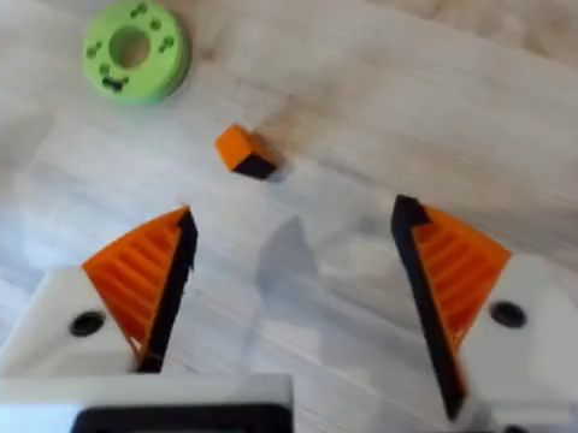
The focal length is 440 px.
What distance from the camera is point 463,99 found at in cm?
34.4

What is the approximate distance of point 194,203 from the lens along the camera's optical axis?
1.207 feet

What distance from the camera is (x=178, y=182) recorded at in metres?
0.371

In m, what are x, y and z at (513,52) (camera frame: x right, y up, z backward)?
(0.175, 0.128, -0.343)

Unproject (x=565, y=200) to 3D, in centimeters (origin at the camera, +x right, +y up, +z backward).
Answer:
(20.4, 1.2, -32.7)

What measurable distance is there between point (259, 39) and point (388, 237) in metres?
0.200

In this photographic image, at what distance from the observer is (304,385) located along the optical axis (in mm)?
345

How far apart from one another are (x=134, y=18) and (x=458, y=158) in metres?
0.292

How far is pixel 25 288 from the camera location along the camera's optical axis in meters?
0.385

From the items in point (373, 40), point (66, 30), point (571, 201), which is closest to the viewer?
point (571, 201)

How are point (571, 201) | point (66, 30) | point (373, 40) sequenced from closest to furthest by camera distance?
point (571, 201) → point (373, 40) → point (66, 30)

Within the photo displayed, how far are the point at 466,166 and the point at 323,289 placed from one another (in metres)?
0.145

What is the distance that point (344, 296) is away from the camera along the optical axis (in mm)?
344

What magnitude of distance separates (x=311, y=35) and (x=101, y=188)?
0.222m

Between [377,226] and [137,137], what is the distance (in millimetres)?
217

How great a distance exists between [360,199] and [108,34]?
25.5 centimetres

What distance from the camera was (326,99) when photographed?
0.360m

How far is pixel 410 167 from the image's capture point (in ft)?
1.130

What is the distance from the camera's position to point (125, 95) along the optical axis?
0.366 meters

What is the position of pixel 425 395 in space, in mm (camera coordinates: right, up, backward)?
(102, -133, -330)

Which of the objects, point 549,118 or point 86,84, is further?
point 86,84

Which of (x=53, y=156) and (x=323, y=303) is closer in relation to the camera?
(x=323, y=303)

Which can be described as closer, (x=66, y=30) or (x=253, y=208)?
(x=253, y=208)
